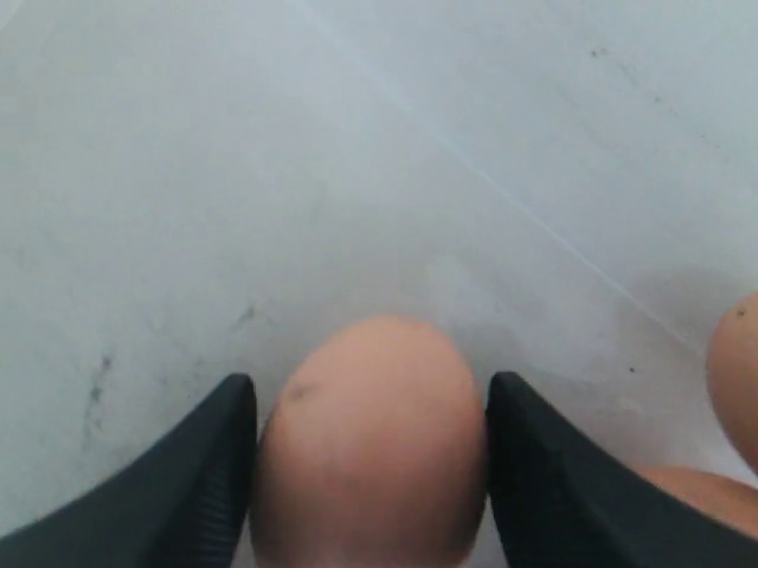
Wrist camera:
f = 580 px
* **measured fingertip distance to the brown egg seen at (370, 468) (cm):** 2
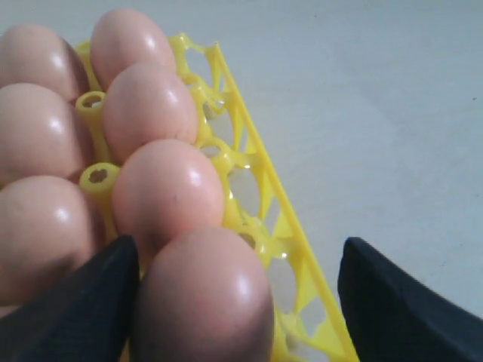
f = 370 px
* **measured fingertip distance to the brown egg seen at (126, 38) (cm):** 12
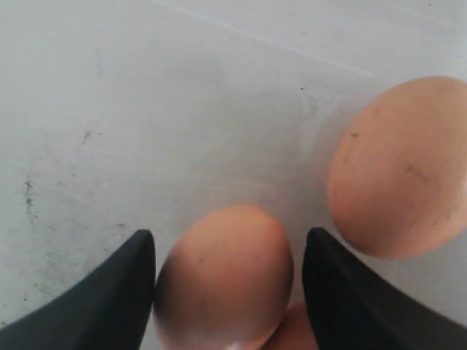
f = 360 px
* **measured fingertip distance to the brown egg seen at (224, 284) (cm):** 2
